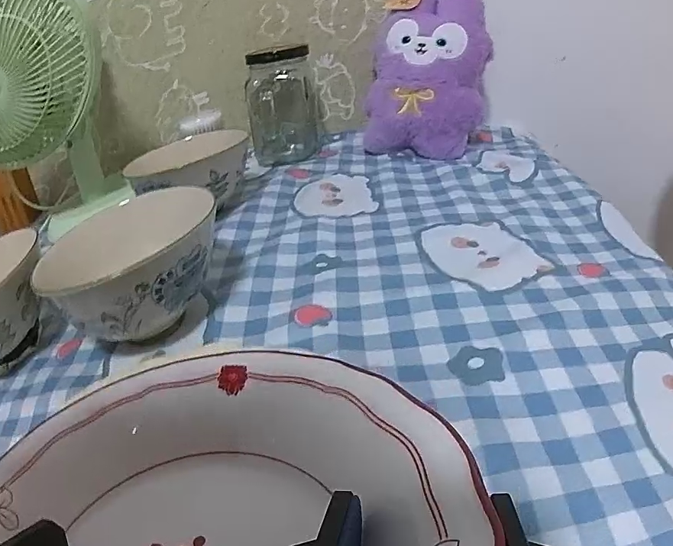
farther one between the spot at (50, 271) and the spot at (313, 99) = The spot at (313, 99)
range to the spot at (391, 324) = 10.4 in
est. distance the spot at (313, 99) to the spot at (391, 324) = 14.1 in
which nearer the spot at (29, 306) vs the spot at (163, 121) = The spot at (29, 306)
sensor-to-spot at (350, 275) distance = 12.3 in
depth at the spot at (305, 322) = 10.7 in
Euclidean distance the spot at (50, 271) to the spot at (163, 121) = 15.7 in
